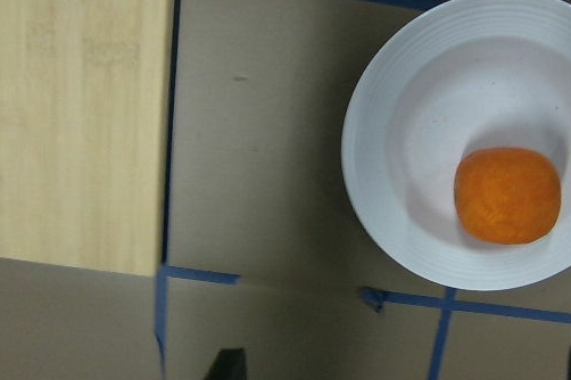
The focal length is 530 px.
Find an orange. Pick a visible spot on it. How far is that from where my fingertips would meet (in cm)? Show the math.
Where the fingertips would meet: at (402, 362), depth ≈ 16.0 cm
Orange: at (506, 187), depth ≈ 36.3 cm
Forward = object depth - fingertip depth = 36.3 - 16.0 = 20.3 cm
Right of the fingertips ≈ 8.7 cm
Down from the fingertips ≈ -4.8 cm
Straight-line distance = √(forward² + right² + down²) = √(20.3² + 8.7² + (-4.8)²) = 22.6 cm
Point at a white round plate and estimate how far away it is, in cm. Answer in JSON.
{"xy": [498, 67], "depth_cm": 38.2}
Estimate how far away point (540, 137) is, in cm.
40.8
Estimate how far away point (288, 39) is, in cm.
37.9
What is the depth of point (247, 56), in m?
0.381
